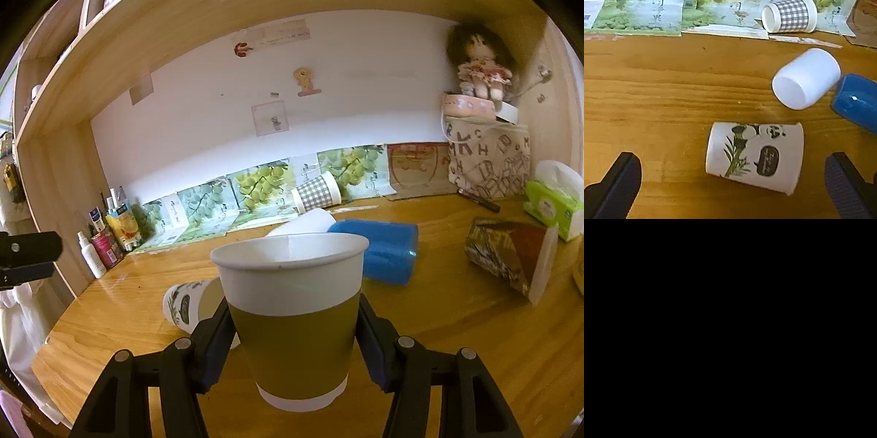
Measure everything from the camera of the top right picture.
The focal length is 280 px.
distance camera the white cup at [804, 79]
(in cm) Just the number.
34.0
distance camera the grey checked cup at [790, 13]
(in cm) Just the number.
46.7
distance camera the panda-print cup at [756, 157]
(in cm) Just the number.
23.7
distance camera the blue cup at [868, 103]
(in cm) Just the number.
33.3
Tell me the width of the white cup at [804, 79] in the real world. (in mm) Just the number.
61
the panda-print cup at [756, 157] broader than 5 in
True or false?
false
